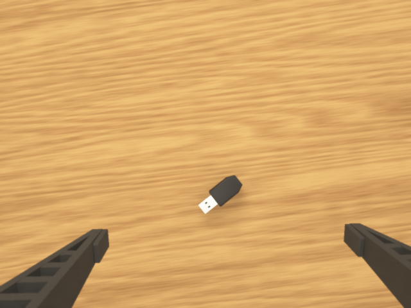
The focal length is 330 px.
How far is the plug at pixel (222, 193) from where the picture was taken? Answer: Approximately 24.1 cm.
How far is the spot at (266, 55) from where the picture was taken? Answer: Approximately 25.7 cm.
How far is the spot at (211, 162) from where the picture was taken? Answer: Approximately 25.4 cm.
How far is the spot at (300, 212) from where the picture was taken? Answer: Approximately 25.2 cm.
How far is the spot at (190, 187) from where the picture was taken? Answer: Approximately 25.4 cm.
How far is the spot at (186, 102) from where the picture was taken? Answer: Approximately 25.6 cm.
